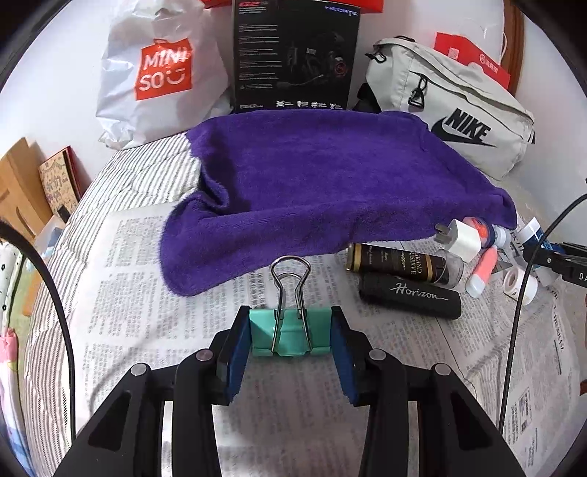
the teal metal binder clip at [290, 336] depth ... 0.11 m
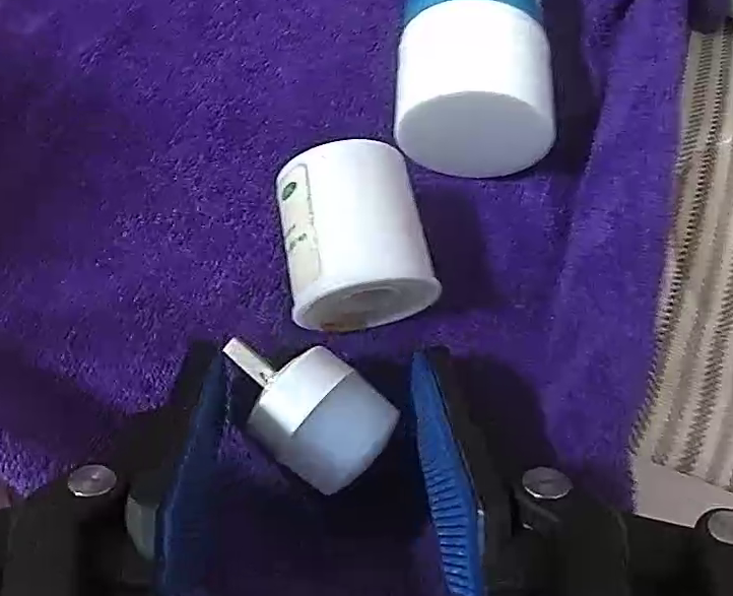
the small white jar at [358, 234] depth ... 0.12 m
